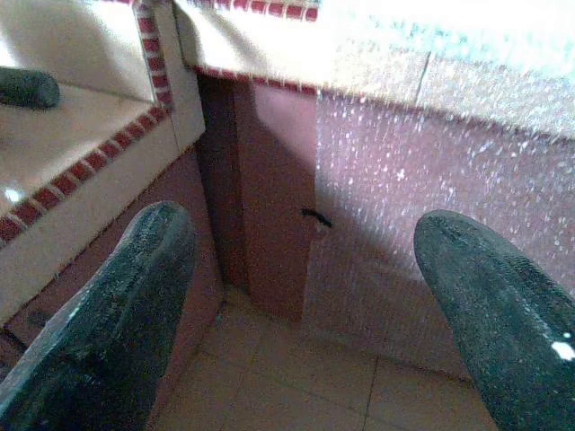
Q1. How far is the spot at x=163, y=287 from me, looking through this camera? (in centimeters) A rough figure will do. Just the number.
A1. 8

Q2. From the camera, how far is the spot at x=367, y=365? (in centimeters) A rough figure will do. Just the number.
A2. 80

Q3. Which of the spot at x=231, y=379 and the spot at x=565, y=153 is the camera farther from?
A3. spot at x=231, y=379

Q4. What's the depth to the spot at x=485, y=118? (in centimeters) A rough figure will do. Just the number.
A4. 33

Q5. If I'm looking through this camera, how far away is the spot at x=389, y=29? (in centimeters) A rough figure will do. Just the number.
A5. 31

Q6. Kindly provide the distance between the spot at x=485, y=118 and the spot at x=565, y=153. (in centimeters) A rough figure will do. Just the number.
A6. 8

